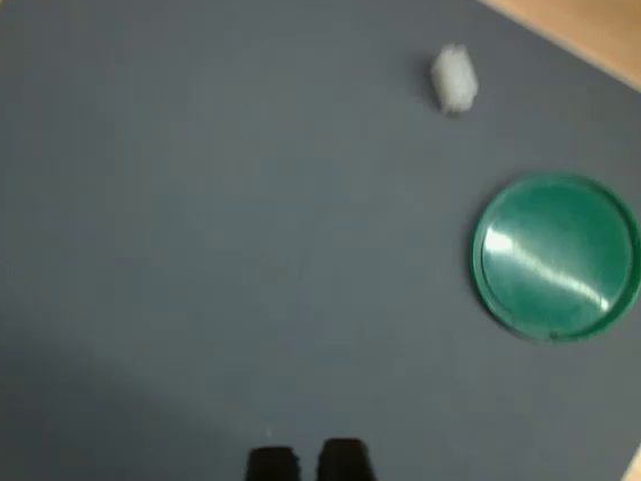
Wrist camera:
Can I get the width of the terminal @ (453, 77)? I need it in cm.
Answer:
2cm
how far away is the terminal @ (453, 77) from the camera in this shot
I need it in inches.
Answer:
14in
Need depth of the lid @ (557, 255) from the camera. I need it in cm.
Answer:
36cm
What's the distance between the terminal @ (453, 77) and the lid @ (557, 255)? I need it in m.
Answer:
0.11m
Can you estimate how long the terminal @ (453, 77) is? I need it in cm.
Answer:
3cm
